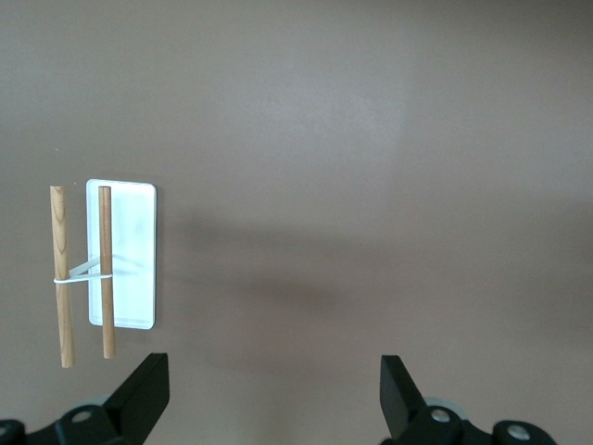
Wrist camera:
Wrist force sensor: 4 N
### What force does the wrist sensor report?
4 N

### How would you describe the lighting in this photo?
Dim, with soft shadows

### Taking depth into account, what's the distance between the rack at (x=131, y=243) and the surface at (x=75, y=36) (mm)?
312 mm

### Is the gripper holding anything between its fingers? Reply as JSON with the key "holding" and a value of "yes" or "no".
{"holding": "no"}

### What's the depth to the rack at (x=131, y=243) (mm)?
567 mm

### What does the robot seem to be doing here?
It seems to be reaching with an open gripper towards a white object with wooden rods.

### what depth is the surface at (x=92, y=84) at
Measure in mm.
529 mm

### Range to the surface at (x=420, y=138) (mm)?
538 mm

